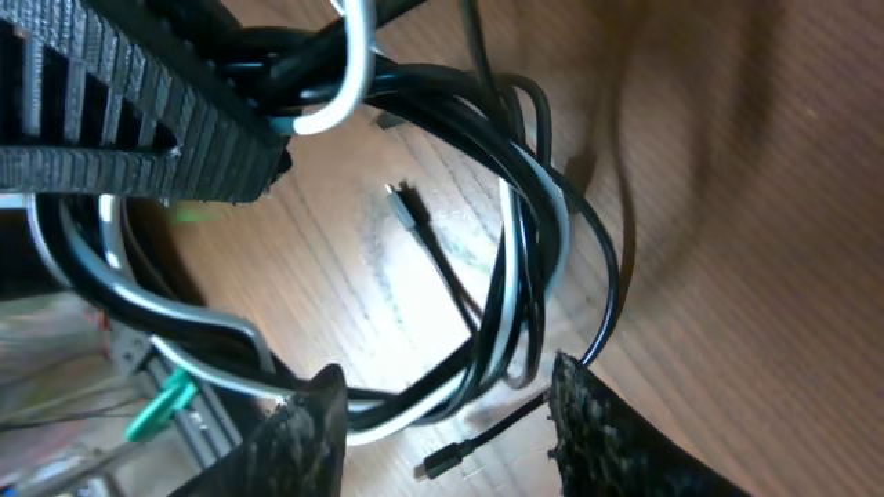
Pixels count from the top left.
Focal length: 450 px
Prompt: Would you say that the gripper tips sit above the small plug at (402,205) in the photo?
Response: No

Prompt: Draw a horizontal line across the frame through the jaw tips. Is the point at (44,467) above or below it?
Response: Below

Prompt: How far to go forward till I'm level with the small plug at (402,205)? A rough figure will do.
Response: 6 inches

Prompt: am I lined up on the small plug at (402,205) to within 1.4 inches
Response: Yes

